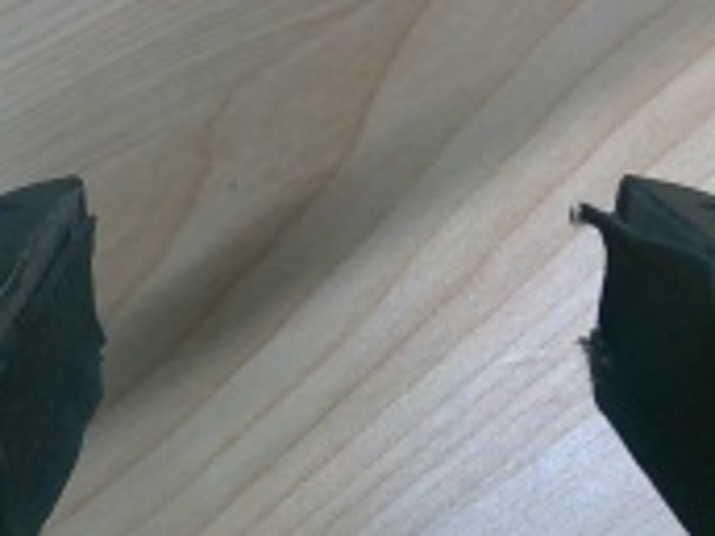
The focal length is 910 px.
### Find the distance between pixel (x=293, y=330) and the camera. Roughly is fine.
16 cm.

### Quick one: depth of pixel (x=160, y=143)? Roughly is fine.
16 cm.

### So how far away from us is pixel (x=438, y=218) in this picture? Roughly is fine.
17 cm.

